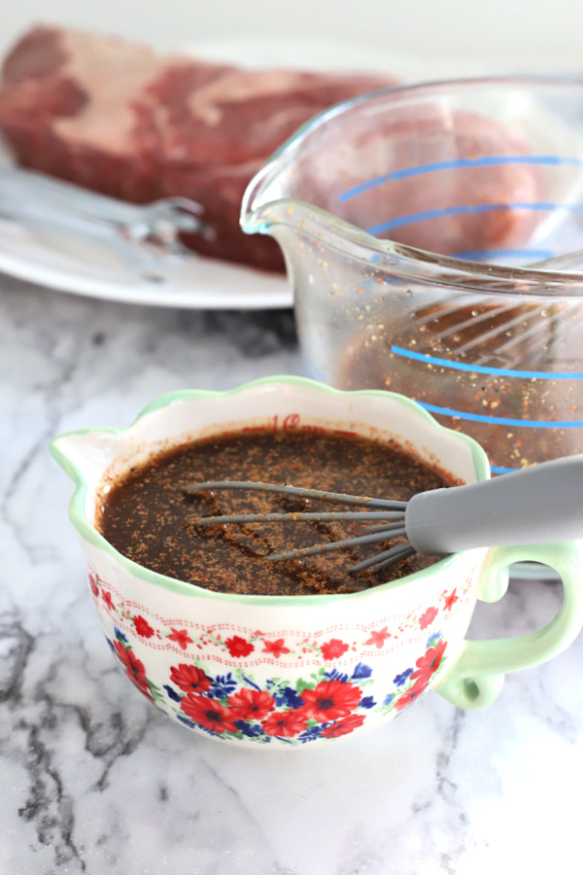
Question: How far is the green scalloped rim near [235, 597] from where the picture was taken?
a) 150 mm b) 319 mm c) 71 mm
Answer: b

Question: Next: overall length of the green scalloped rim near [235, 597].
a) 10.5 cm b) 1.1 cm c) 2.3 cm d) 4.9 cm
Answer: a

